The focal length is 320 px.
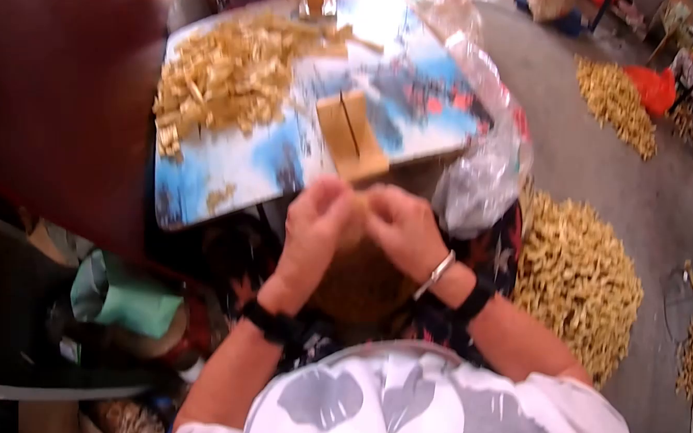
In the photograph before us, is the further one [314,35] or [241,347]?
[314,35]

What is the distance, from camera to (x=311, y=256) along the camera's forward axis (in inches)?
12.91

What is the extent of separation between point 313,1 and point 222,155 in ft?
1.344

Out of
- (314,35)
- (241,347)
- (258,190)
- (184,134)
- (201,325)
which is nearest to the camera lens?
(241,347)

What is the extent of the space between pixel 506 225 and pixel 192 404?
50.9cm

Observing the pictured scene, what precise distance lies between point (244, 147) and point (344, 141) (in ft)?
0.542

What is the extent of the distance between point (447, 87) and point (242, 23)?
45.8 centimetres

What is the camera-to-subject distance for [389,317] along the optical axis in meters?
0.748

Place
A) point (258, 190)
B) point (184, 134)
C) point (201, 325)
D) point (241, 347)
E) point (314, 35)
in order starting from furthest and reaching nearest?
point (201, 325) → point (314, 35) → point (184, 134) → point (258, 190) → point (241, 347)

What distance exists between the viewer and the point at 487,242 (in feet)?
1.545

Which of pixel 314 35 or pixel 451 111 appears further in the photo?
pixel 314 35

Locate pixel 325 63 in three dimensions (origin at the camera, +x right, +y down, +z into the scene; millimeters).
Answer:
(-39, -292, 560)

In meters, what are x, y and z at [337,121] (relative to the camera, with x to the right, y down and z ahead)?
(-0.013, -0.140, 0.459)

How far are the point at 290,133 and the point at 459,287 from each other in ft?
1.139

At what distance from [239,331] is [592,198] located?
1242 mm

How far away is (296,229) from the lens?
33.3 centimetres

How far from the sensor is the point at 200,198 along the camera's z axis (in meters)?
0.464

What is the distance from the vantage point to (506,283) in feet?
1.487

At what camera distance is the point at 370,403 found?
0.235 m

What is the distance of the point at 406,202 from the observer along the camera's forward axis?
35.3 centimetres

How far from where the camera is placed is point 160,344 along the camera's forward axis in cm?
70.2

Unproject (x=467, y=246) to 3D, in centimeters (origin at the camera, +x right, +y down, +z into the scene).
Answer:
(19.8, 4.7, 49.7)

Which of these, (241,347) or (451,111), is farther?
(451,111)
